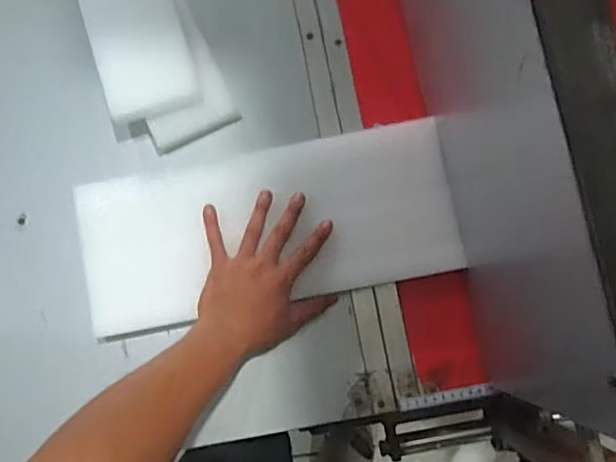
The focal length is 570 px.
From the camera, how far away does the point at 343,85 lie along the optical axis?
2.248ft

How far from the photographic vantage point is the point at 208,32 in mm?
689

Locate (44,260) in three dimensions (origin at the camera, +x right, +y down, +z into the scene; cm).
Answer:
(-31.3, 3.6, 66.9)

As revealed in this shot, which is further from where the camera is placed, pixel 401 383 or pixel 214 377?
pixel 401 383

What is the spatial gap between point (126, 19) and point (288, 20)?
0.633ft

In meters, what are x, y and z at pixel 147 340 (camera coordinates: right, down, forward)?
(-0.185, 0.127, 0.653)

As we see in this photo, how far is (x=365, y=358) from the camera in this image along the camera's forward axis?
2.090 feet

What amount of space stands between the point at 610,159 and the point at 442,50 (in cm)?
33.4

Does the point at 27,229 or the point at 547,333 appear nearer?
the point at 547,333

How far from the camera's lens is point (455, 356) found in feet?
2.09

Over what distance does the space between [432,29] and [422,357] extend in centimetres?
37.3

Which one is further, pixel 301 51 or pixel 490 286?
pixel 301 51

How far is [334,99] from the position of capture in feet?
2.24

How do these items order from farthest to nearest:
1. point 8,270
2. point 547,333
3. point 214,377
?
point 8,270, point 547,333, point 214,377

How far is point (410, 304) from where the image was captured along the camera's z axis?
644 mm

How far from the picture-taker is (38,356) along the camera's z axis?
65.3 centimetres

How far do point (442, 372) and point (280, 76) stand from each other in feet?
1.29

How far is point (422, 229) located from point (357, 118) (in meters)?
0.16

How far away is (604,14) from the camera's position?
36.0 centimetres

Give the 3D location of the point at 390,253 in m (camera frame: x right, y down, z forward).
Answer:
(0.093, 0.025, 0.638)

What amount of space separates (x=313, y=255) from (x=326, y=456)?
932 mm

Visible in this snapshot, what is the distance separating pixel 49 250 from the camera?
2.204 ft

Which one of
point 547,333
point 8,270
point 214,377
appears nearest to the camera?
point 214,377
